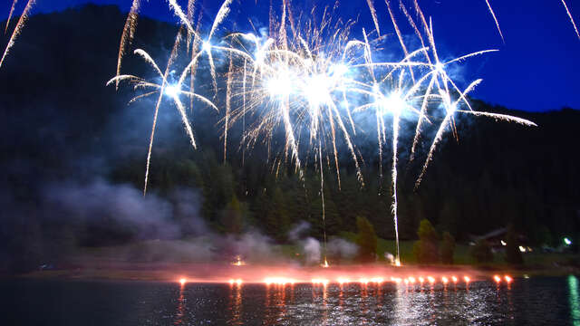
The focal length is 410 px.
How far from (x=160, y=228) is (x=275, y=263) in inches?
1193

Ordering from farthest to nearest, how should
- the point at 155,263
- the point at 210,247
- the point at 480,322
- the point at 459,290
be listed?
the point at 210,247
the point at 155,263
the point at 459,290
the point at 480,322

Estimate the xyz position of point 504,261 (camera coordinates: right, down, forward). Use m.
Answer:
(31.84, 14.61, 60.88)

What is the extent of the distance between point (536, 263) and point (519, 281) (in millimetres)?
15291

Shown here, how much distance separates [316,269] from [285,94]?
3060 cm

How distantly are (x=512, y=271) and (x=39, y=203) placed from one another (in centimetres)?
7142

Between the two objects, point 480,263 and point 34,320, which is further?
point 480,263

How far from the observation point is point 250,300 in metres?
30.2

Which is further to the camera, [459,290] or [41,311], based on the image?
[459,290]

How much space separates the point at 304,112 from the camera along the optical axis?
99.0 ft

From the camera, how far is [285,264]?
178 ft

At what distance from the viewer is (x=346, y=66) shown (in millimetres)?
26344

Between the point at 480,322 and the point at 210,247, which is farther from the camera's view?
the point at 210,247

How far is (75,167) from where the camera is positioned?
77438 millimetres

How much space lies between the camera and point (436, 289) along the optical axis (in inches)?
1515

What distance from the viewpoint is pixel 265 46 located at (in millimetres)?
24141

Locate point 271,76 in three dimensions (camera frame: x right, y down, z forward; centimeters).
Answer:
(-126, -587, 2778)

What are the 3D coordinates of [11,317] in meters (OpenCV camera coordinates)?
(-17.09, 9.47, 25.12)

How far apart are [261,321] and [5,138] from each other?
80.4 metres

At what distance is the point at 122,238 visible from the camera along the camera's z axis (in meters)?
71.5

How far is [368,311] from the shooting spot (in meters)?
24.9

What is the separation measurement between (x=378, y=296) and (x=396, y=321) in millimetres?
10958

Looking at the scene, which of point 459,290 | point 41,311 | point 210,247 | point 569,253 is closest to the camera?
point 41,311
